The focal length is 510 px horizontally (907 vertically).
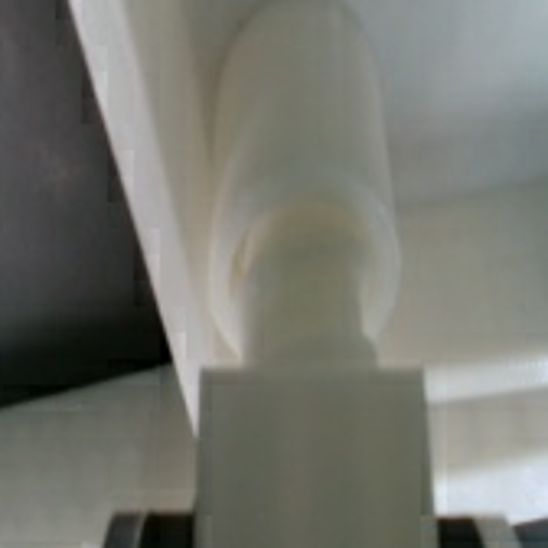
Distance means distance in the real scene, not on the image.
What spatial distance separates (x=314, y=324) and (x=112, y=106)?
0.033m

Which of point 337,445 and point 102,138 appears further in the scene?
point 102,138

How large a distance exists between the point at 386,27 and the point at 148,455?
0.089m

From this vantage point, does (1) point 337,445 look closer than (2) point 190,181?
Yes

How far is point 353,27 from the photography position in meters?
0.095

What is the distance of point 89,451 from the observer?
0.146 metres

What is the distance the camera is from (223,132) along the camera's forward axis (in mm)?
88

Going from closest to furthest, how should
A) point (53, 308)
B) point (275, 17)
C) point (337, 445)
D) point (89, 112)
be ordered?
1. point (337, 445)
2. point (275, 17)
3. point (89, 112)
4. point (53, 308)

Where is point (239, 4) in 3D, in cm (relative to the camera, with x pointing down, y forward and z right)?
(-2.8, 9.6, -0.6)

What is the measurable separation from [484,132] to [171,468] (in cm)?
9.1

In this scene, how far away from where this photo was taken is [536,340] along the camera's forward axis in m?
0.103

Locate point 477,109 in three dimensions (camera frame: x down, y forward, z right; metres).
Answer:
(-0.020, 0.109, 0.043)

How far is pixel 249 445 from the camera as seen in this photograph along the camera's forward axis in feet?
0.213

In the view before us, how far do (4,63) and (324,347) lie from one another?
0.077 m

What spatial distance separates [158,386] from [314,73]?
8.8 cm

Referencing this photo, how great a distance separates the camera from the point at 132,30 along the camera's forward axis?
2.68 inches

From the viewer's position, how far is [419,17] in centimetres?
9.9

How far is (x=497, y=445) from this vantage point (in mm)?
123

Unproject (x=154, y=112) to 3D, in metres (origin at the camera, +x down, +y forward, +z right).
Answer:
(-0.013, 0.075, -0.017)

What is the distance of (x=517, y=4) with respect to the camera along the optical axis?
3.90 inches

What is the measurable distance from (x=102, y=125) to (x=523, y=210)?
0.093 meters

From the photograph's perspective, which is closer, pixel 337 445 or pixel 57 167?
pixel 337 445

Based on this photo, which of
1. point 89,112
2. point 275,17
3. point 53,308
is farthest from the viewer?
point 53,308
